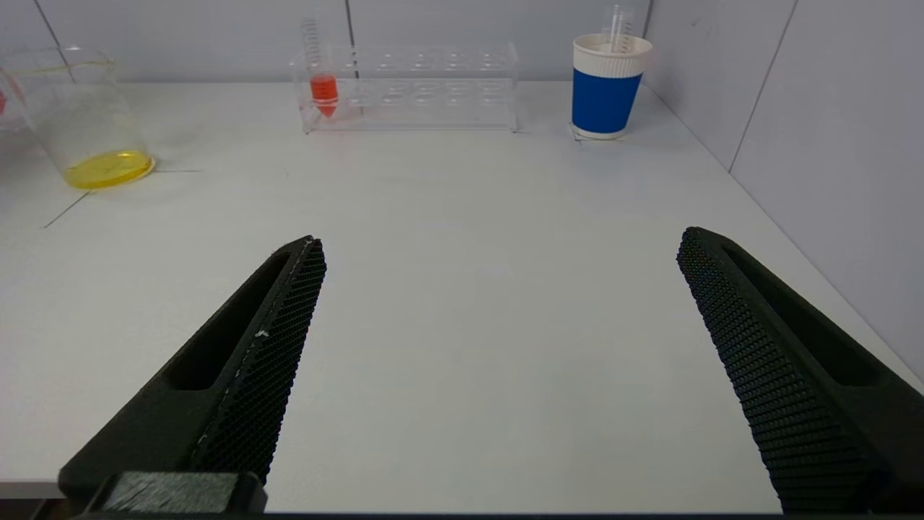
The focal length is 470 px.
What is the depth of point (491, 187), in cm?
42.7
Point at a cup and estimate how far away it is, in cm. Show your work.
Location: (608, 71)
Edge pixels: (610, 139), (612, 52)
Apparent size = √((612 − 610)² + (139 − 52)²) = 87 px
Physical size ≈ 8.8 cm
Depth = focal length × physical size ÷ apparent size = 470 × 8.8 ÷ 87 = 47.5 cm
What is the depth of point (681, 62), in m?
0.54
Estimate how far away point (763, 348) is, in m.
0.09
